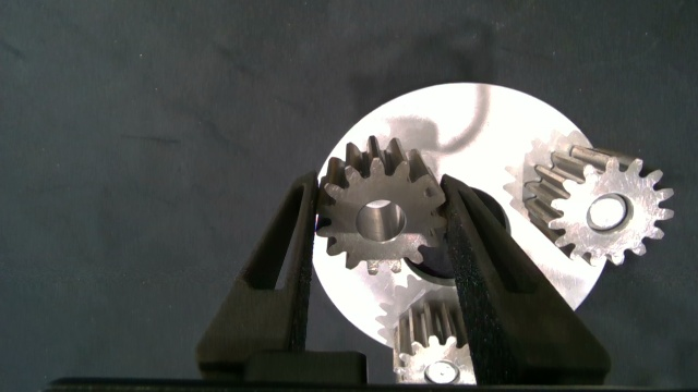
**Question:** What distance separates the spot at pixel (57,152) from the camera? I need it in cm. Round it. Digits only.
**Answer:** 18

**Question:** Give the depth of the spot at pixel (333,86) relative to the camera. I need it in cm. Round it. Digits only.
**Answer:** 16

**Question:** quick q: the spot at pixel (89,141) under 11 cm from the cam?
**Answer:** No.

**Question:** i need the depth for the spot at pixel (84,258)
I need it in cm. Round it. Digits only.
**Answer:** 20

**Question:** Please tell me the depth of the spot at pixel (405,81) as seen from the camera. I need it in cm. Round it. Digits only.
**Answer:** 16

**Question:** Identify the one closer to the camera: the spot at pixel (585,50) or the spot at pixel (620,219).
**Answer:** spot at pixel (620,219)

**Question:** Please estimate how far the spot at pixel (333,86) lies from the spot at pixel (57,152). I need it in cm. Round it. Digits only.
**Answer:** 15

